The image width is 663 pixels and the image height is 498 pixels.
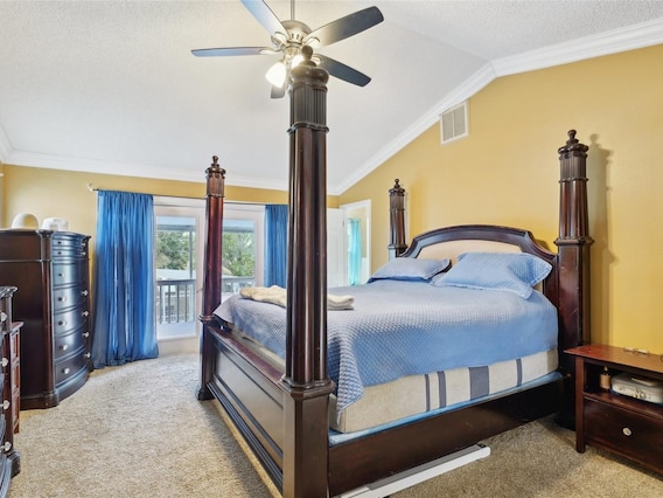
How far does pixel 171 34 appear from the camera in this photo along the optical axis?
262 centimetres

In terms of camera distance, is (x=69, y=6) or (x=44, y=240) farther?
(x=44, y=240)

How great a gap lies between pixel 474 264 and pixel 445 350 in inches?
55.2

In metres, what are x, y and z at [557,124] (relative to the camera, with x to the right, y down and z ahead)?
(1.83, -1.01, 2.98)

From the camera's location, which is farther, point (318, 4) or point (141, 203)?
point (141, 203)

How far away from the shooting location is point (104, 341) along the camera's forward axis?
4.03m

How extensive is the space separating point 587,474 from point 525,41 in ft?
9.68

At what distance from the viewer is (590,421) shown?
225 cm

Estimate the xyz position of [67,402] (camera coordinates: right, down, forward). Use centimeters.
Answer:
(-221, 128, 304)

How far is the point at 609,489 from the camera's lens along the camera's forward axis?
75.5 inches

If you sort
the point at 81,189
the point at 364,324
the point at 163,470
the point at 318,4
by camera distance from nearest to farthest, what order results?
1. the point at 364,324
2. the point at 163,470
3. the point at 318,4
4. the point at 81,189

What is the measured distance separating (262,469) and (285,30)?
247 centimetres

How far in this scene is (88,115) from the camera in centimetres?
332

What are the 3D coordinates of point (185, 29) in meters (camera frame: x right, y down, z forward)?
(-1.04, -1.56, 2.59)

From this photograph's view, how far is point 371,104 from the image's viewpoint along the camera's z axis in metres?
3.68

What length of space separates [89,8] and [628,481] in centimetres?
423

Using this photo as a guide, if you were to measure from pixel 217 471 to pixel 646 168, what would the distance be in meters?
3.32

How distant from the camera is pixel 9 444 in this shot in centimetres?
194

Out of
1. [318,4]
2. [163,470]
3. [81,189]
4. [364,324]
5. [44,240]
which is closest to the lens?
[364,324]

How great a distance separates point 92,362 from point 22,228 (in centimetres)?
169

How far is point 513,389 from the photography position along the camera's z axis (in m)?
2.23

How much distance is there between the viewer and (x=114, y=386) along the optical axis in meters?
3.41

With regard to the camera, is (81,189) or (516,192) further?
(81,189)
